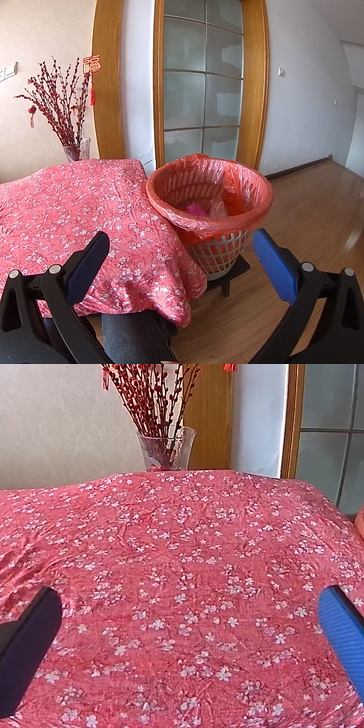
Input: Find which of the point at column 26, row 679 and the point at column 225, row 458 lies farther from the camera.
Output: The point at column 225, row 458.
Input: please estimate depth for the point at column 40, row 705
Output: 195 millimetres.
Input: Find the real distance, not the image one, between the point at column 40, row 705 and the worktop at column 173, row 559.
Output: 208 millimetres.
